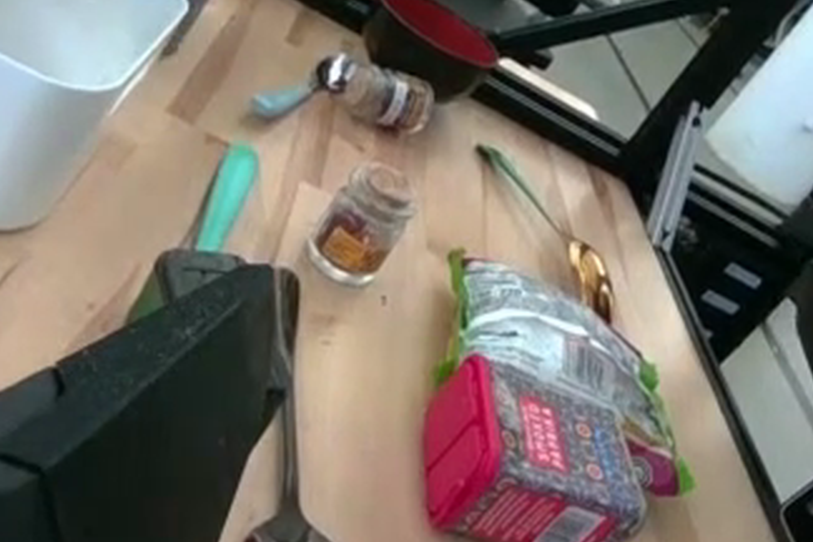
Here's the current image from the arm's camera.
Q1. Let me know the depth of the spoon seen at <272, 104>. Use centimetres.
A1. 52.5 centimetres from the camera.

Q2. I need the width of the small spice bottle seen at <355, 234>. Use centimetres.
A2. Somewhere near 3.9 centimetres.

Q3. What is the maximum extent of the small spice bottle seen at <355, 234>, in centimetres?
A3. That's around 6.7 centimetres.

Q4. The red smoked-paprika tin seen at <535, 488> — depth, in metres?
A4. It's roughly 0.321 metres from the lens.

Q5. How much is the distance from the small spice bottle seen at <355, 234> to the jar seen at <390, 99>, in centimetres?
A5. ~19.4 centimetres

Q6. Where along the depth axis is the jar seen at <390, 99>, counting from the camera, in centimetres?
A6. That's 59.8 centimetres.

